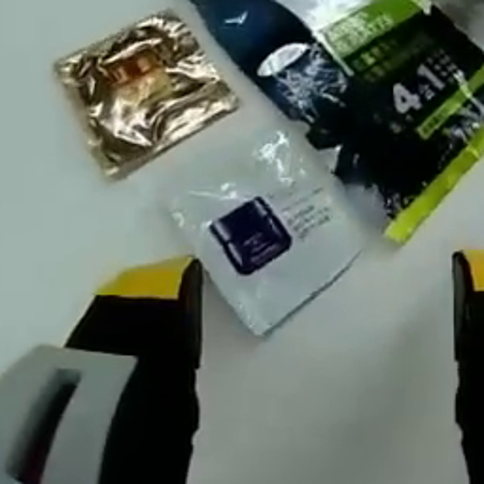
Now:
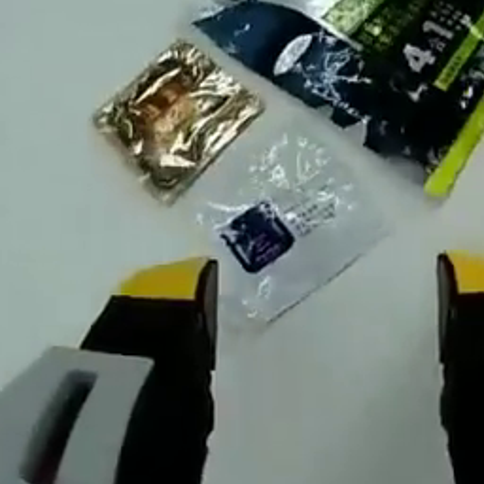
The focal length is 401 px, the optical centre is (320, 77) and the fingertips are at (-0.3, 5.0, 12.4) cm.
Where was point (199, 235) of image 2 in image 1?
[145, 222]
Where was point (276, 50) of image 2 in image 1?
[266, 50]
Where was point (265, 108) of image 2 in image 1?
[240, 107]
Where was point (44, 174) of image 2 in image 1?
out of view
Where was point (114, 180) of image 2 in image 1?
[64, 138]
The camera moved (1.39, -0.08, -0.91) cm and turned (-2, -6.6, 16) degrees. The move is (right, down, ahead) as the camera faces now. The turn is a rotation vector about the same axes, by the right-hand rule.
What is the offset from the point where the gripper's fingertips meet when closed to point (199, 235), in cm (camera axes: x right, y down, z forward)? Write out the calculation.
In image 1: (145, 222)
Lens distortion: too large to triangulate
Depth by eye ≈ 14.4 cm
Right of the camera ≈ -4.8 cm
Down from the camera ≈ 6.2 cm
From the fingertips = (right, down, depth) − fingertips = (-4.8, 6.2, 14.4) − (-0.3, 5.0, 12.4) = (-4.5, 1.2, 2.0) cm
Between the fingers? no
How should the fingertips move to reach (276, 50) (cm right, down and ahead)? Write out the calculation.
In image 1: (266, 50)
Lens distortion: small
Corrected for the turn = (266, 50) rotated by (2, 6.6, -16) degrees = (305, 46)
Parallax in x = 305 − 276 = 29 px
Pixels from centre = 305 − 320 = -15 px
Depth = (focal length × move right − pixels from centre × move ahead) / parallax = (401 × 1.39 − (-15) × (-0.91)) / 29 = (557.39 − 13.65) / 29 = 543.74 / 29 = 18.7 cm
Right of the camera = (x − centre x) × depth / focal length = (276 − 320) × 18.7 / 401 = -2.1 cm
Down from the camera = (y − centre y) × depth / focal length = (50 − 77) × 18.7 / 401 = -1.3 cm
From the fingertips = (right, down, depth) − fingertips = (-2.1, -1.3, 18.7) − (-0.3, 5.0, 12.4) = (-1.8, -6.3, 6.3) cm
Between the fingers? no
